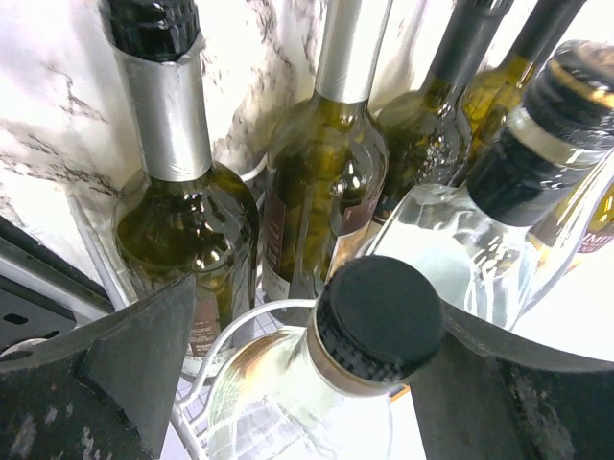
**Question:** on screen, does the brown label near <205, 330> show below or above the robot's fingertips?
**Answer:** In the camera image, the brown label near <205, 330> is below the robot's fingertips.

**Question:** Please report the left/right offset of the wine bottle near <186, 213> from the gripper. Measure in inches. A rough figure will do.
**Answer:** From here, 2 inches left.

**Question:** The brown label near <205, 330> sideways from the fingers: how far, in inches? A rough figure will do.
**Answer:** About 2 inches left, I think.

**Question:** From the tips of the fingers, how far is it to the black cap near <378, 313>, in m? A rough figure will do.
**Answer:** 0.07 meters in a straight line.

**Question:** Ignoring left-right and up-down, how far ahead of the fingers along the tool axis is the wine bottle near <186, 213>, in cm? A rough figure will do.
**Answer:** Roughly 3 centimeters ahead of the tips.

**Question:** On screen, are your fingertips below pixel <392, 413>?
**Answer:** No.

